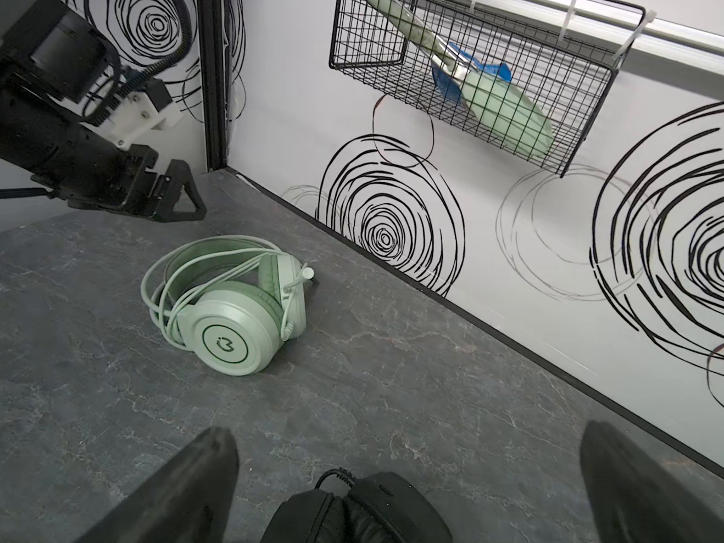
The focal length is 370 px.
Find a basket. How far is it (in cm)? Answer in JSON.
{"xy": [560, 70], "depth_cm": 42.9}
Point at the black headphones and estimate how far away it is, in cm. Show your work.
Pixel: (381, 520)
Edges: (274, 515), (439, 515)
Size in pixels = 439 - 274 = 165 px
Actual size ≈ 12.1 cm
Depth = focal length * actual size / size in pixels = 370 * 12.1 / 165 = 27.1 cm
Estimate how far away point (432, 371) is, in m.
0.496
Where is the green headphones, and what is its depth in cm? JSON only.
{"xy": [216, 317], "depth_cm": 37.9}
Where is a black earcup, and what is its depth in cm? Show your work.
Pixel: (304, 536)
Edges: (267, 525), (345, 525)
Size in pixels = 345 - 267 = 78 px
Actual size ≈ 5.3 cm
Depth = focal length * actual size / size in pixels = 370 * 5.3 / 78 = 25.1 cm
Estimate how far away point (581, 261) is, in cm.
52.2
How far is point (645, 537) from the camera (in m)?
0.073
